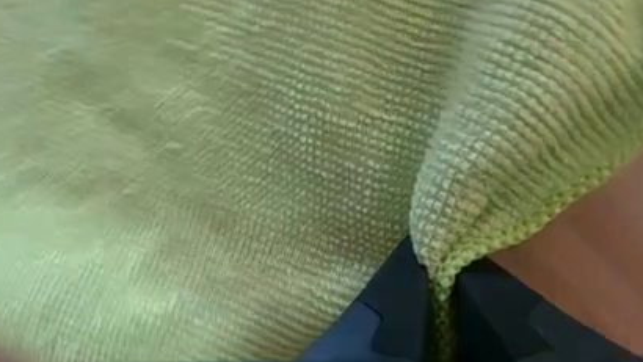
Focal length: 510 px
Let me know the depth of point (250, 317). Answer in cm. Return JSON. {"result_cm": 11.7}
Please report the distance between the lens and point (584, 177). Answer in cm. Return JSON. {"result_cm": 9.2}
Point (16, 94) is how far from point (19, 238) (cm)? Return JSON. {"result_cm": 3.6}
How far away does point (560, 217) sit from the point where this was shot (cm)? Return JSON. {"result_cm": 9.9}
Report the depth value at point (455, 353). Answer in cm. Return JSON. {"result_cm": 8.4}
